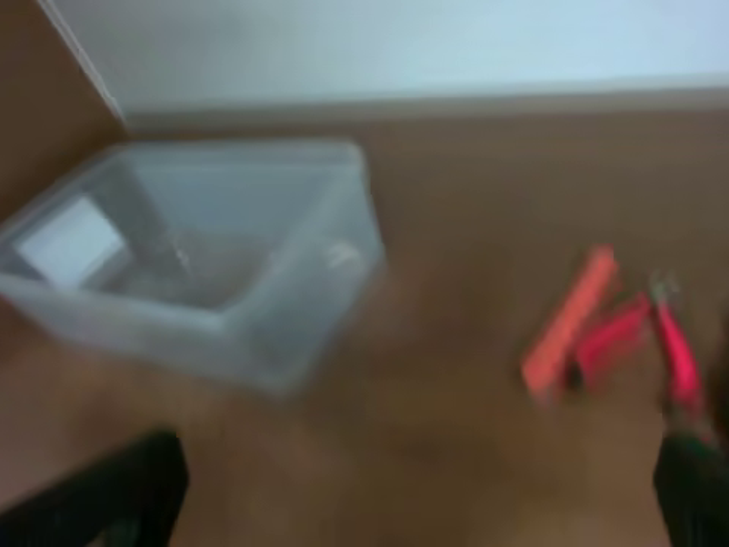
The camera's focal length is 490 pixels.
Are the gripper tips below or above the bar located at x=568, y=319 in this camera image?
Below
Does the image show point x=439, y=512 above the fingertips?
No
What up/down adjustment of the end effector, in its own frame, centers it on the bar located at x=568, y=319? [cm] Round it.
Down: 9 centimeters
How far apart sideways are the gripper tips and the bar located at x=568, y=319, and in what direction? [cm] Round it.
Right: 10 centimeters
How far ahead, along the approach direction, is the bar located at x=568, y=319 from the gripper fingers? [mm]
Around 210 millimeters
